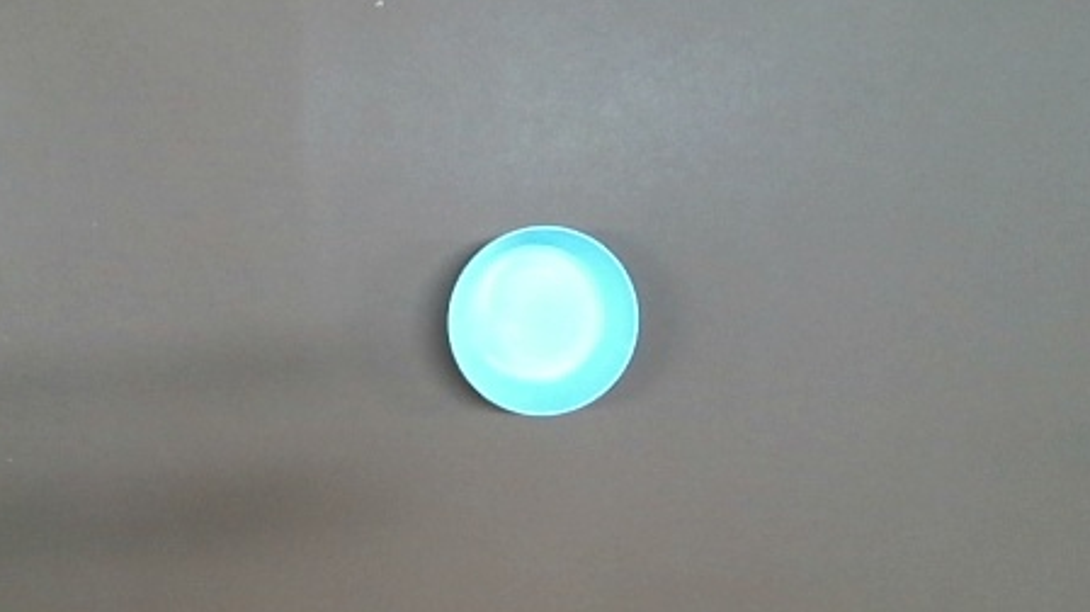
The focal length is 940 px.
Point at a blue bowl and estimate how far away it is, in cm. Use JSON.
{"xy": [542, 302], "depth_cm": 62.8}
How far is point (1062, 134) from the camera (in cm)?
61.5
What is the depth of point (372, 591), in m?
0.673
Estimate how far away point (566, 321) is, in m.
0.630
